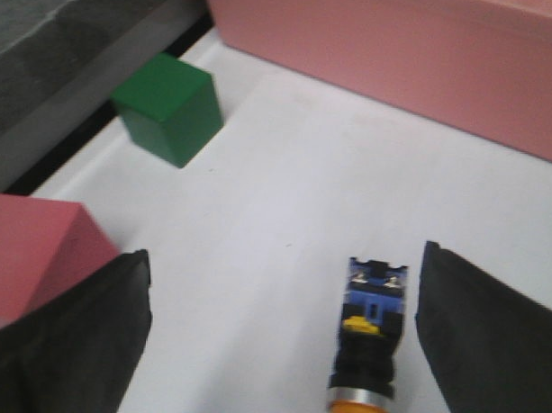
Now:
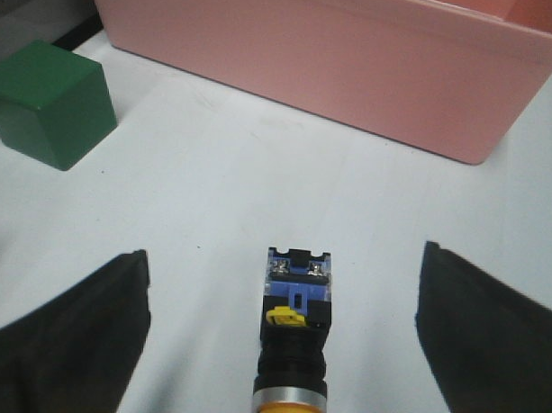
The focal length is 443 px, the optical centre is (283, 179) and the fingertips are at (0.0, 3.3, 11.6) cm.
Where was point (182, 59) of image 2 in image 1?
[284, 57]
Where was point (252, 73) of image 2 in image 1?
[349, 72]
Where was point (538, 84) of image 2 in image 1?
out of view
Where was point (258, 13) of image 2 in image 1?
[356, 17]
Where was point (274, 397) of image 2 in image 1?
[345, 396]
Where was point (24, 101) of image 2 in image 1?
[150, 113]
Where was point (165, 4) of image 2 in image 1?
[270, 8]
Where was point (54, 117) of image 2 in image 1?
[173, 125]
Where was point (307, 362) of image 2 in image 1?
[376, 367]
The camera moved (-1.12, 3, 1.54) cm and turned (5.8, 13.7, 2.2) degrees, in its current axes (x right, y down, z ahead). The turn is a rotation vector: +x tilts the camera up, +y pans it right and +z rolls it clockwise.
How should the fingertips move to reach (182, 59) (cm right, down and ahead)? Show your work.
Same point in image 1: (284, 57)
Lens distortion: small
With the camera's turn undone = (284, 57) rotated by (-5.8, -13.7, -2.2) degrees = (173, 104)
Disparity in y = 104 − 59 = 45 px
Pixels from centre = 104 − 179 = -75 px
Depth = (focal length × move down − pixels from centre × move ahead) ÷ disparity = (443 × 3 − (-75) × 1.54) ÷ 45 = (1329 − (-115.5)) ÷ 45 = 1444.5 ÷ 45 = 32.1 cm
Right of the camera = (x − centre x) × depth ÷ focal length = (182 − 283) × 32.1 ÷ 443 = -7.3 cm
Down from the camera = (y − centre y) × depth ÷ focal length = (59 − 179) × 32.1 ÷ 443 = -8.7 cm
Offset = (right, down, depth) − fingertips = (-7.3, -8.7, 32.1) − (0.0, 3.3, 11.6) = (-7.3, -12.0, 20.5) cm
If I closed now, would that point be between the fingertips? no
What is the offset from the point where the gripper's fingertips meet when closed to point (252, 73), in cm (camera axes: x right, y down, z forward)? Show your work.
Same point in image 1: (349, 72)
Lens distortion: small
With the camera's turn undone = (349, 72) rotated by (-5.8, -13.7, -2.2) degrees = (239, 119)
Disparity in y = 119 − 73 = 46 px
Pixels from centre = 119 − 179 = -60 px
Depth = (focal length × move down − pixels from centre × move ahead) ÷ disparity = (443 × 3 − (-60) × 1.54) ÷ 46 = (1329 − (-92.4)) ÷ 46 = 1421.4 ÷ 46 = 30.9 cm
Right of the camera = (x − centre x) × depth ÷ focal length = (252 − 283) × 30.9 ÷ 443 = -2.2 cm
Down from the camera = (y − centre y) × depth ÷ focal length = (73 − 179) × 30.9 ÷ 443 = -7.4 cm
Offset = (right, down, depth) − fingertips = (-2.2, -7.4, 30.9) − (0.0, 3.3, 11.6) = (-2.2, -10.7, 19.3) cm
If I closed now, would that point be between the fingertips? no
